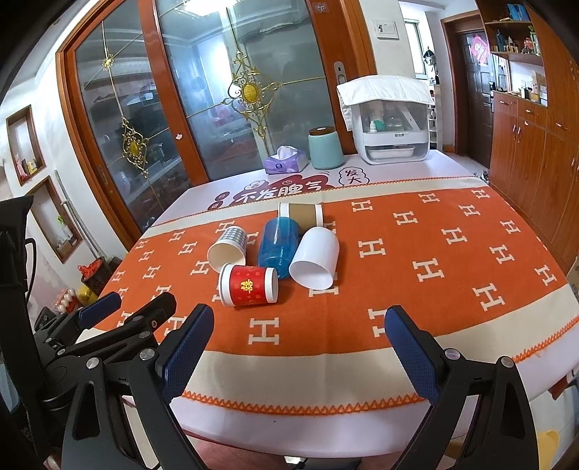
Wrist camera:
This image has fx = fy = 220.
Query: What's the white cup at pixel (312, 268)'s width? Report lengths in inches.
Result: Close to 2.6 inches.
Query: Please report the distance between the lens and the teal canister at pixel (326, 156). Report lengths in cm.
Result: Close to 69.5 centimetres.
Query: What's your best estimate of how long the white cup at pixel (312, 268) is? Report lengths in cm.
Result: Probably 10.2 centimetres.
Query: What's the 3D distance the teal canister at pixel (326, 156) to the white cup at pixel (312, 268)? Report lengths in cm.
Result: It comes to 50.9 centimetres.
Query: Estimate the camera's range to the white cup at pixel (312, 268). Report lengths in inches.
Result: The depth is 12.7 inches.
